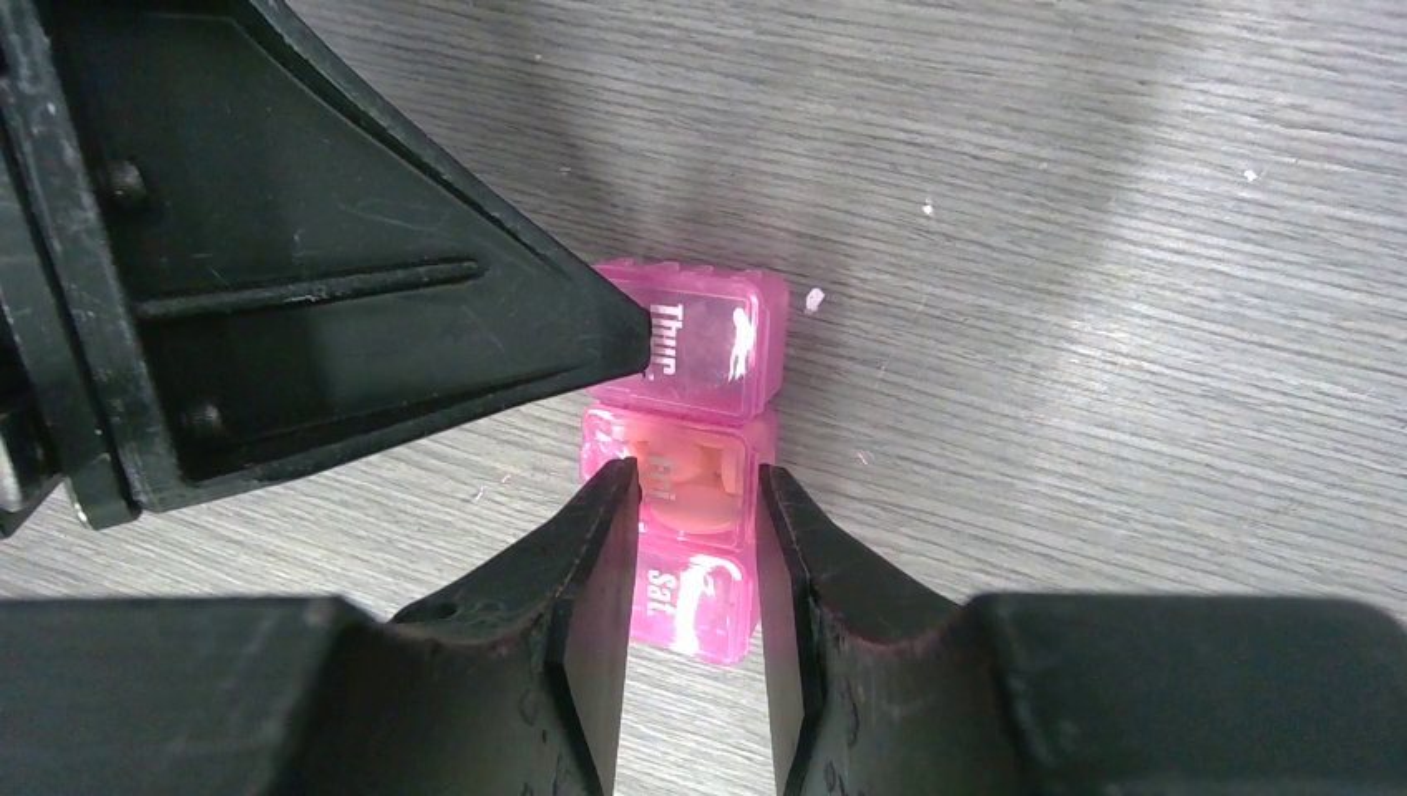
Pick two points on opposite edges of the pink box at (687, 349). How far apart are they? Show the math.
Physical size: about 2.8 cm
Edge pixels: (681, 415), (695, 268)
Size in pixels = sqrt((695 - 681)^2 + (415 - 268)^2) = 148 px
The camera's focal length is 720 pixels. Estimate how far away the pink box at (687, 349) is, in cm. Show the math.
Depth = focal length * physical size / size in pixels = 720 * 2.8 / 148 = 13.6 cm
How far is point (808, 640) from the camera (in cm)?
6.8
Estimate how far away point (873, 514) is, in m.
0.159
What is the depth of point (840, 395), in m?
0.151
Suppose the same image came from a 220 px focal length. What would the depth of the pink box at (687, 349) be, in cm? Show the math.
Depth = focal length * physical size / size in pixels = 220 * 2.8 / 148 = 4.2 cm
